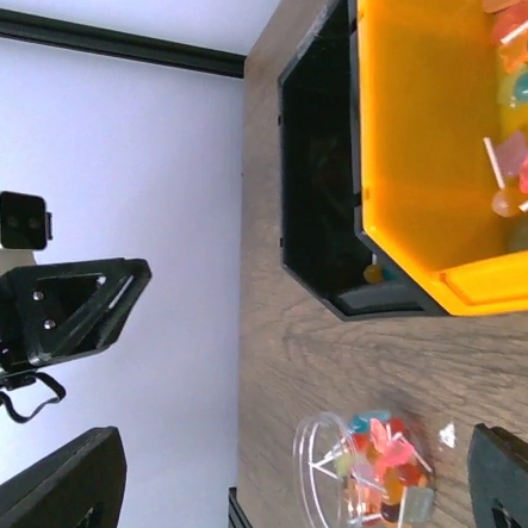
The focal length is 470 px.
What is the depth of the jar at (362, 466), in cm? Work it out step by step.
Physical size ≈ 7.3 cm
Endpoints: (356, 413), (370, 525)
Size in the image = √((370 - 356)² + (525 - 413)²) = 113 px
Distance = focal length × physical size / size in the image = 470 × 7.3 / 113 = 30.4 cm
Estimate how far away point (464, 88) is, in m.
0.23
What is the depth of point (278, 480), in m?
0.56
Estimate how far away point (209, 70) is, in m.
0.76
